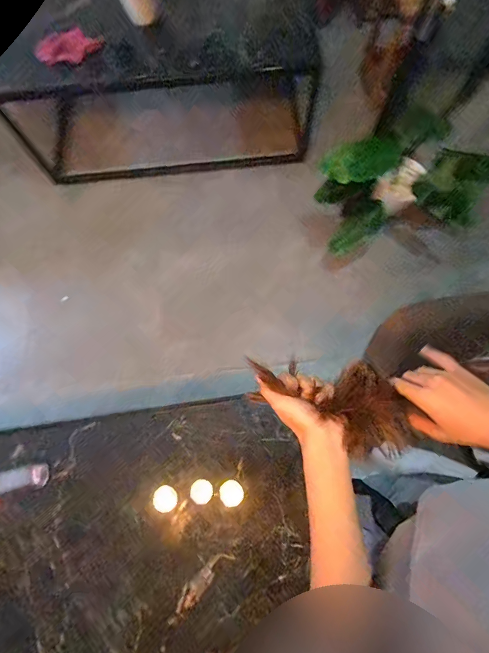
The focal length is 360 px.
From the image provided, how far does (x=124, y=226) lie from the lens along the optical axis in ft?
5.922

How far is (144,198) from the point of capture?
1.812m

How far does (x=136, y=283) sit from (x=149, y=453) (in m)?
0.924

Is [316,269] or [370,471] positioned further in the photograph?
[316,269]

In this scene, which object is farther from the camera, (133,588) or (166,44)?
(166,44)

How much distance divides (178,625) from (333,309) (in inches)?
54.93

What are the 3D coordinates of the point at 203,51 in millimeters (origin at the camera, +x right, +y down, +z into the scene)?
(-161, -1078, 1397)

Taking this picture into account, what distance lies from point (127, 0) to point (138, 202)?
773 mm

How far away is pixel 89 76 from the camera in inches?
56.93

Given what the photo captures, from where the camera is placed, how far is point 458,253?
4.670 ft

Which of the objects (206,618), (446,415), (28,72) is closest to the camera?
(446,415)

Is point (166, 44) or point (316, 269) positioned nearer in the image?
point (166, 44)

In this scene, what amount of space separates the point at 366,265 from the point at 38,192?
5.153 feet

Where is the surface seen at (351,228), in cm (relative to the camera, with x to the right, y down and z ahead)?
(47.9, -43.7, 159.3)

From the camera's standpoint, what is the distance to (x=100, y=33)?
1346 millimetres

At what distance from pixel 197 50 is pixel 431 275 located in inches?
51.99

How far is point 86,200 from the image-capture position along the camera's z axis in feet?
5.805

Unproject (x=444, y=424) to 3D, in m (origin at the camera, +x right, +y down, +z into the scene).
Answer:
(0.242, 0.119, 0.431)

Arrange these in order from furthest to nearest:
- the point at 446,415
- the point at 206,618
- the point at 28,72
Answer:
the point at 28,72 → the point at 206,618 → the point at 446,415

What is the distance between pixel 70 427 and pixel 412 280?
146.1 cm

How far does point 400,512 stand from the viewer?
17.76 inches

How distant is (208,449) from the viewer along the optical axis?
3.118 ft

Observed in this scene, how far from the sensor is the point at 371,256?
1628 mm
